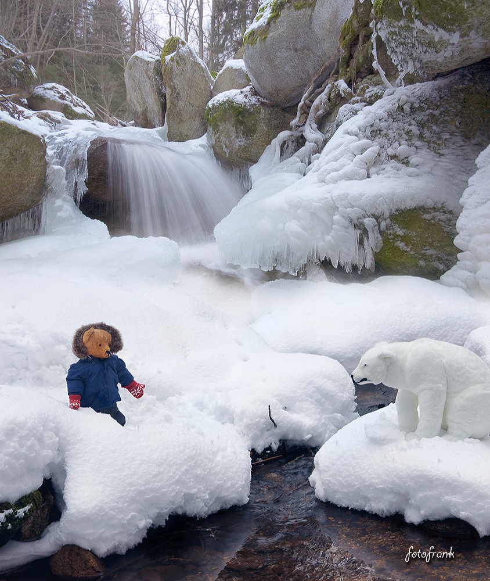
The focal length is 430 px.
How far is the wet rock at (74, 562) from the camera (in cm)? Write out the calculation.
Edge pixels: (49, 566), (104, 566)
True size ≈ 19.5 cm
Size in pixels = 104 - 49 = 55 px
Depth = focal length × true size / size in pixels = 430 × 19.5 / 55 = 152.5 cm
